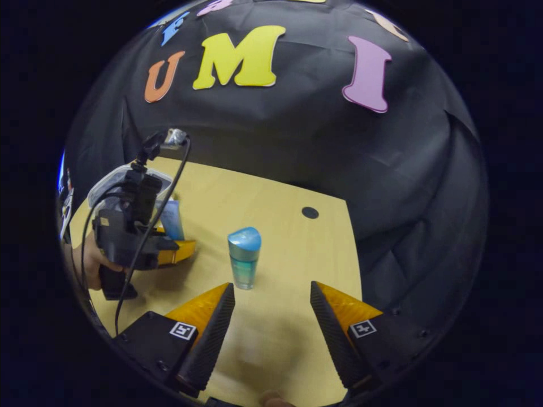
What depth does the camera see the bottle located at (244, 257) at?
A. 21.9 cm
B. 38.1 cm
A.
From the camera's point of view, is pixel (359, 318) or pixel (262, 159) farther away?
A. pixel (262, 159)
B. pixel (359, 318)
A.
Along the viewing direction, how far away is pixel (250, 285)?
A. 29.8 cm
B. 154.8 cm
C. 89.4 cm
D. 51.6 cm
A.
